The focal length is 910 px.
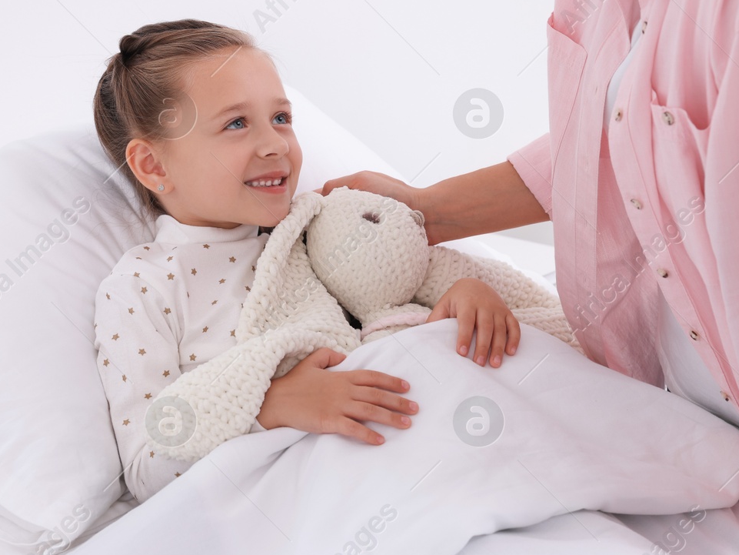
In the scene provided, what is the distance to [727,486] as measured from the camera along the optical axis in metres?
0.97

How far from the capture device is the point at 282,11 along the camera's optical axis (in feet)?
6.24

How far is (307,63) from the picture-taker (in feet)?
6.62

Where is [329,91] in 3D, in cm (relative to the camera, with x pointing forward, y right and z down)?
(209, -9, -43)

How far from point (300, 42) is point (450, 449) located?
1287 mm

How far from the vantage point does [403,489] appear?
887 mm

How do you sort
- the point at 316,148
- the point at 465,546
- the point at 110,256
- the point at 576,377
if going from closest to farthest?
1. the point at 465,546
2. the point at 576,377
3. the point at 110,256
4. the point at 316,148

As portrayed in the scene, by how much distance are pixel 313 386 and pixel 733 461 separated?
450mm

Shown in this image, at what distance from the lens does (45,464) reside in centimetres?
99

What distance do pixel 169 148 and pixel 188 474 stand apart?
0.49 meters

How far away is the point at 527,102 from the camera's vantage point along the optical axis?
96.3 inches

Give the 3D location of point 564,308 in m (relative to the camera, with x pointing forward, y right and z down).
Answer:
(1.19, 0.25, 0.04)

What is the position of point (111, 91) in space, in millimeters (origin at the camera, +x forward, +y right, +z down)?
(1297, -372, -269)

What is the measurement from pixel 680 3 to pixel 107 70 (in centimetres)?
82

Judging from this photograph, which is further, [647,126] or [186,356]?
[186,356]

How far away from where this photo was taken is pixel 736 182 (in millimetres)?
776

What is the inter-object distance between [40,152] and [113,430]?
1.50 ft

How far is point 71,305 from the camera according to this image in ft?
3.74

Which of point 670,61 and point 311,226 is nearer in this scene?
point 670,61

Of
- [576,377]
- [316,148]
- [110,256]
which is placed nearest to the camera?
[576,377]

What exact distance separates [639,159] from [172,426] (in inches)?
22.4

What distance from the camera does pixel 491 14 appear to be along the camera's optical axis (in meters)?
2.31

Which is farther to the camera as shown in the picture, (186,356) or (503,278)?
(503,278)
